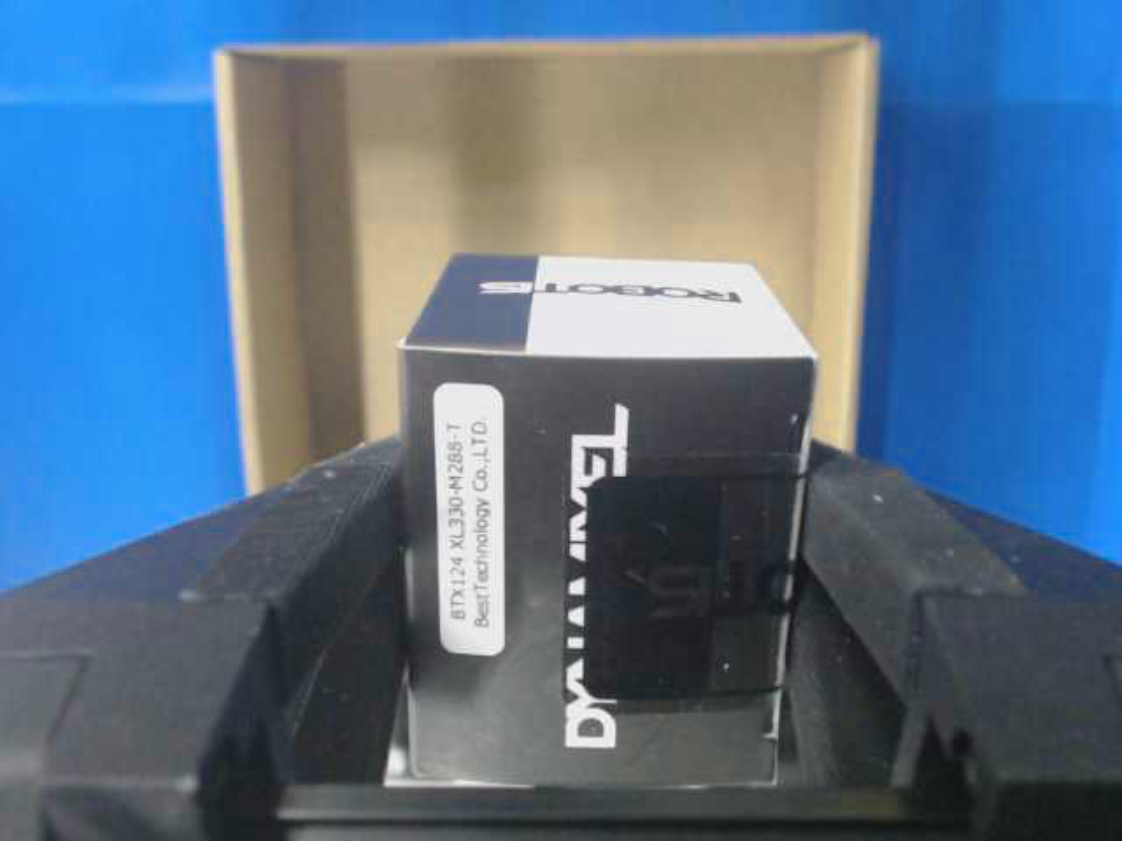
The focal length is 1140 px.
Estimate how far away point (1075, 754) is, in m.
0.077
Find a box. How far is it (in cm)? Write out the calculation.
Location: (605, 416)
Edges: (407, 517), (794, 525)
Apparent span = sqrt((794 - 407)^2 + (525 - 517)^2) = 387 px
Real span: about 4.3 cm
Distance from the camera = focal length * real span / apparent span = 1140 * 4.3 / 387 = 12.7 cm
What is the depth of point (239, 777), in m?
0.083
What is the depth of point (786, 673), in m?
0.137
